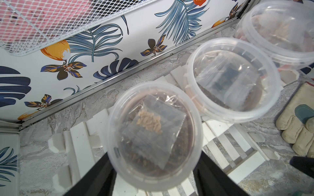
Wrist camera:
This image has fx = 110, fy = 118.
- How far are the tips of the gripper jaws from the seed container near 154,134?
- 2.7 centimeters.
